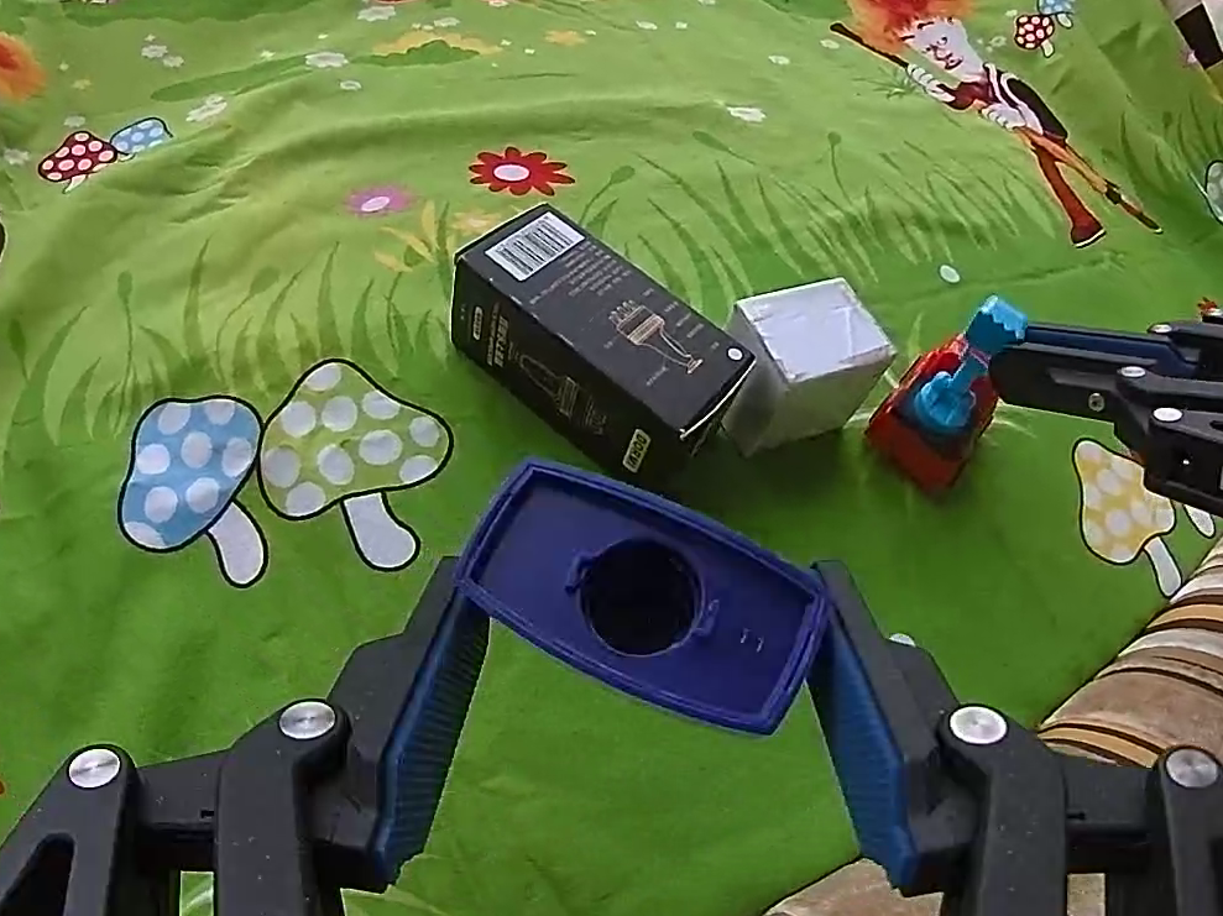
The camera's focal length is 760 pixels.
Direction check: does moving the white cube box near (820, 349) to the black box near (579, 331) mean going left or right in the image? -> Left.
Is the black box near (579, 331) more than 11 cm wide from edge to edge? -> No.
